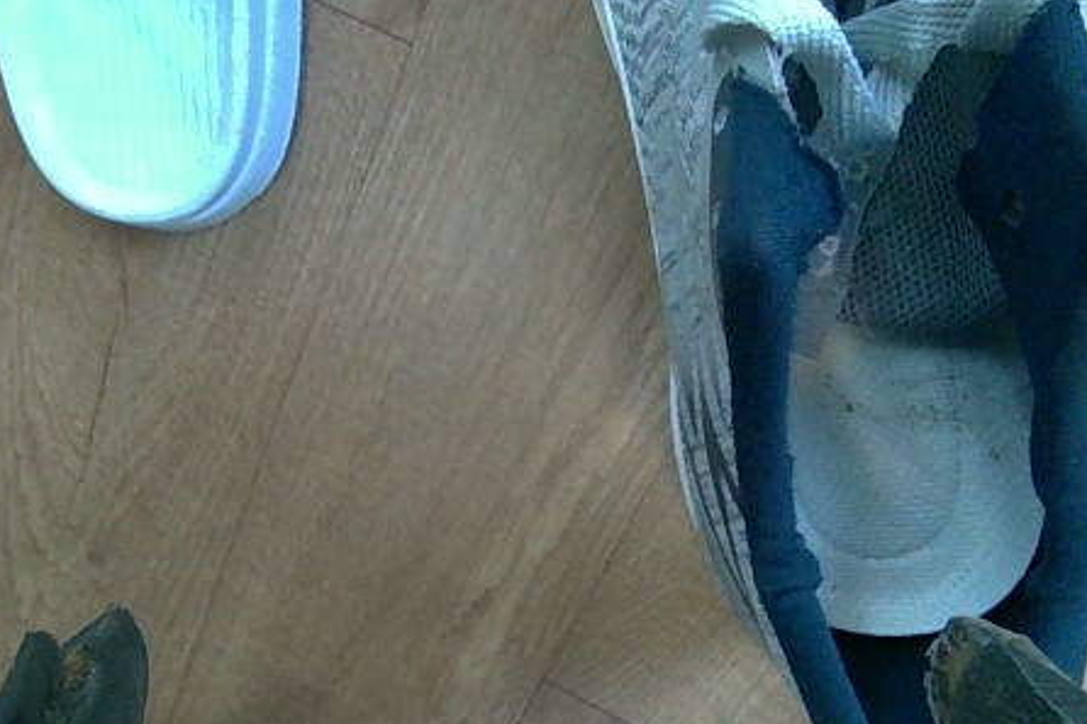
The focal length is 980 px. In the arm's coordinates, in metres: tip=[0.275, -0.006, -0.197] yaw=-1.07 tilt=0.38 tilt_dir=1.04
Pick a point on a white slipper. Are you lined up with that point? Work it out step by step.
White slipper: at (154, 10)
Spot straight below the gripper: (595, 402)
Offset right in the image ~ -0.116 m
Offset up in the image ~ 0.095 m
Image right, in the arm's axes = (cos(yaw), sin(yaw)) = (cos(-1.07), sin(-1.07)) = (0.480, -0.877)
Image up, in the arm's axes = (-sin(yaw), cos(yaw)) = (0.877, 0.480)
Move = offset right * image right + offset up * image up = -0.116 * (0.480, -0.877) + 0.095 * (0.877, 0.480) = (0.028, 0.147) m
New position = tip + move = (0.275, -0.006) + (0.028, 0.147) = (0.303, 0.141) m
Length of the move = sqrt(0.028**2 + 0.147**2) = 0.150 m
Lined up (within 0.02 m)? 0.150 >= 0.02, so no
